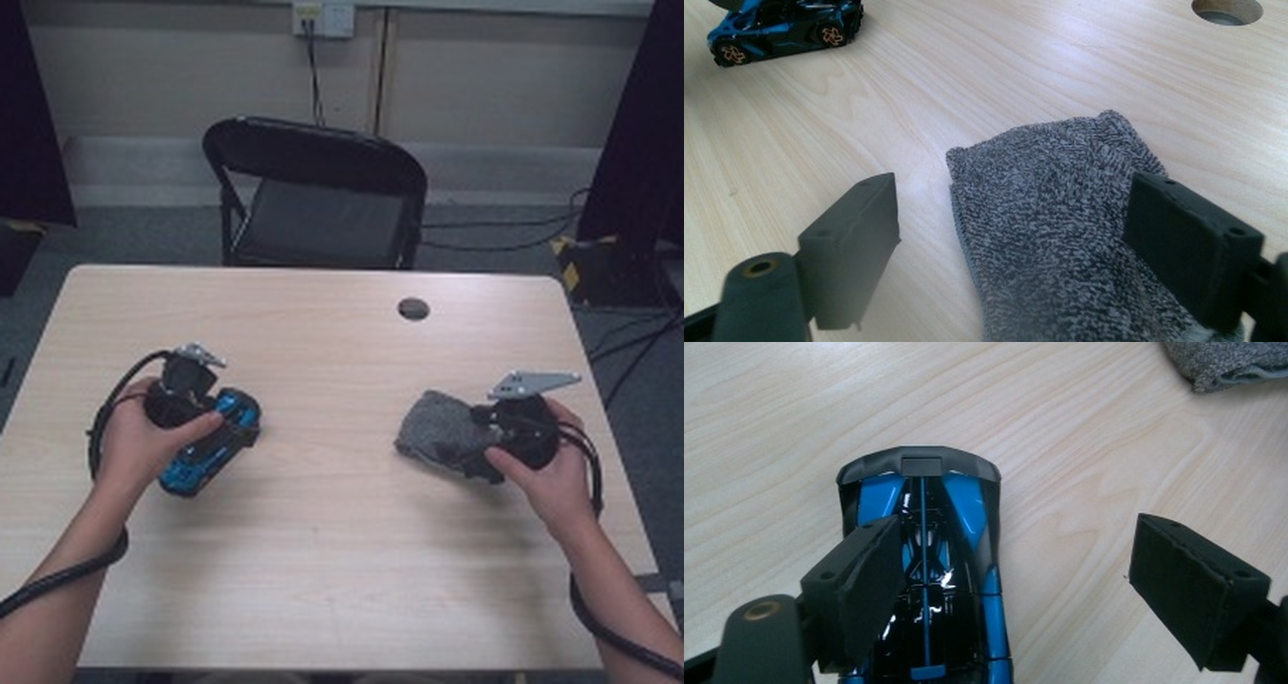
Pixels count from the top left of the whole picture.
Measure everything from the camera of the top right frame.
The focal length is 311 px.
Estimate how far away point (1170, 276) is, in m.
0.077
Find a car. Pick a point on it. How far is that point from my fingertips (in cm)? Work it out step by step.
Where the fingertips would meet: at (1010, 188), depth ≈ 11.2 cm
Car: at (784, 23), depth ≈ 26.1 cm
Forward = object depth − fingertip depth = 26.1 − 11.2 = 14.9 cm
Right of the fingertips ≈ -18.0 cm
Down from the fingertips ≈ -13.2 cm
Distance = √(forward² + right² + down²) = √(14.9² + (-18.0)² + (-13.2)²) = 26.8 cm
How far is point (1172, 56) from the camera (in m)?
0.225
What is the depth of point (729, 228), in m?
0.185
